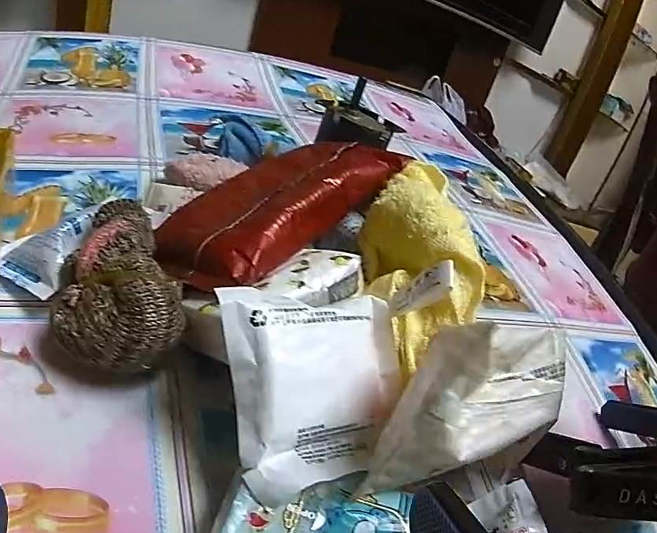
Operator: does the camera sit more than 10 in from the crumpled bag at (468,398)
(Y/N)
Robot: N.
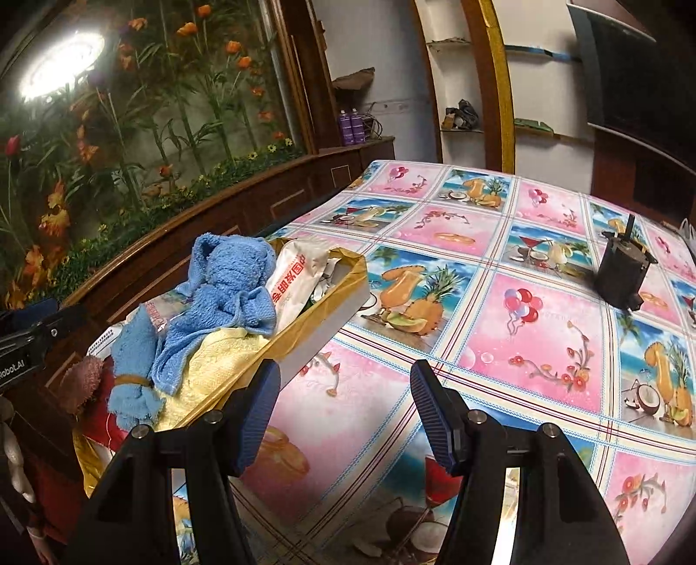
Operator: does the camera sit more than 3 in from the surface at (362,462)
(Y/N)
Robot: Y.
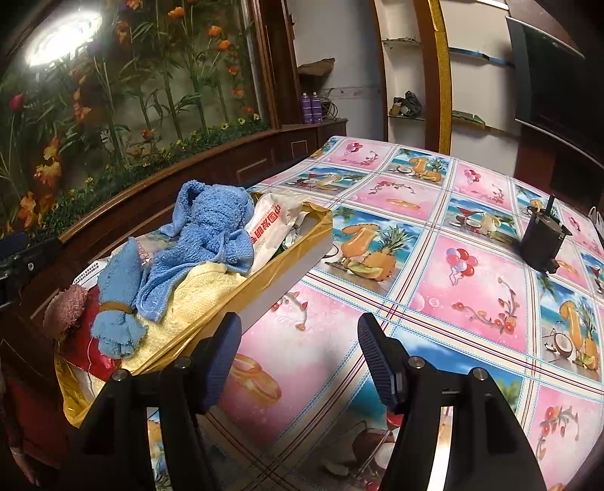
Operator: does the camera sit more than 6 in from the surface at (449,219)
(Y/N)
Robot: Y.
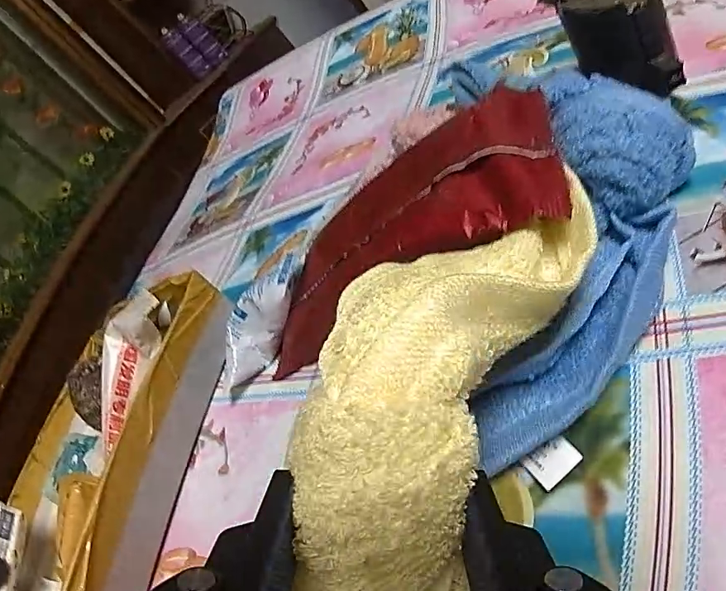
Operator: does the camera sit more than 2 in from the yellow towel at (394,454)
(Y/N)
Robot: Y.
